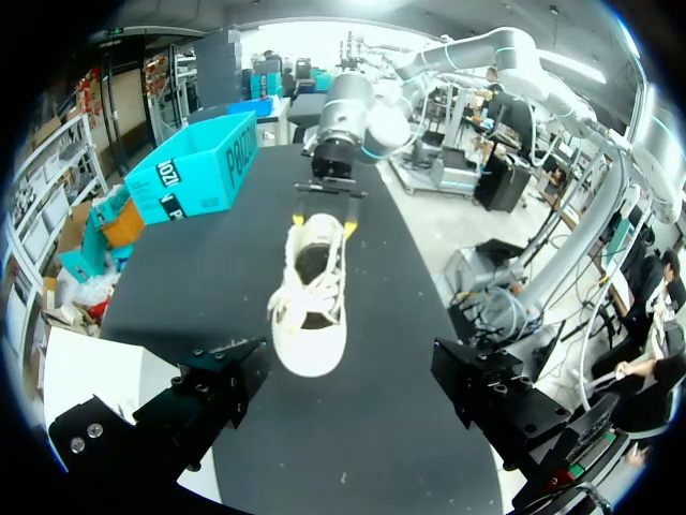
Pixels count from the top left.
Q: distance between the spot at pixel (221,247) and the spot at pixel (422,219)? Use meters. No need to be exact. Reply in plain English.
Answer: A string stretched from the spot at pixel (221,247) to the spot at pixel (422,219) would measure 1.59 meters.
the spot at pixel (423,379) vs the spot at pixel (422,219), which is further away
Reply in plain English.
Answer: Comparing how far the spot at pixel (423,379) and the spot at pixel (422,219) are from the camera, the farther is the spot at pixel (422,219).
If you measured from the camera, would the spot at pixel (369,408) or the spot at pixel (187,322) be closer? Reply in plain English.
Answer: In the comparison between the spot at pixel (369,408) and the spot at pixel (187,322), the closer to the camera is the spot at pixel (369,408).
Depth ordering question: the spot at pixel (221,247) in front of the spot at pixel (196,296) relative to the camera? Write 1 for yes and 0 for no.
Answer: 0
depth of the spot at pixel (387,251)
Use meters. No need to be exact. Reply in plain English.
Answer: In this image, the depth of the spot at pixel (387,251) is roughly 0.43 meters.
